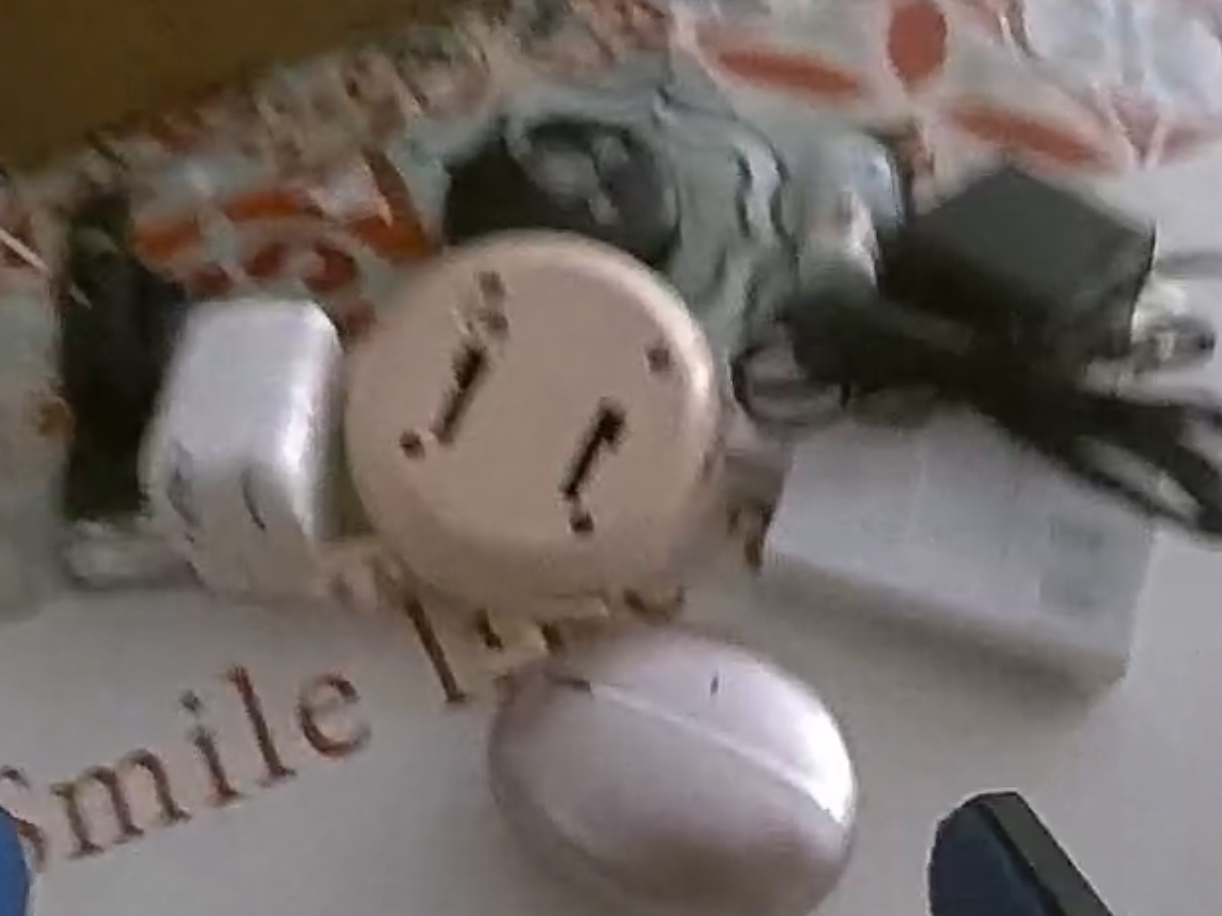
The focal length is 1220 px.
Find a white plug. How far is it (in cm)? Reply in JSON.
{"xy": [245, 449], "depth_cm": 20.7}
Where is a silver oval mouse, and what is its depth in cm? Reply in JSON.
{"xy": [670, 774], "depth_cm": 18.5}
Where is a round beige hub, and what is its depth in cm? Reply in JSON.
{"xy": [532, 415], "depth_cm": 21.7}
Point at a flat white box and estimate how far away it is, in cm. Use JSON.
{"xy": [964, 547], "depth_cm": 21.5}
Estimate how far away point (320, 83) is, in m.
0.332
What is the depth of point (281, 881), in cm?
20.9
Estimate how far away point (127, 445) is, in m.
0.238
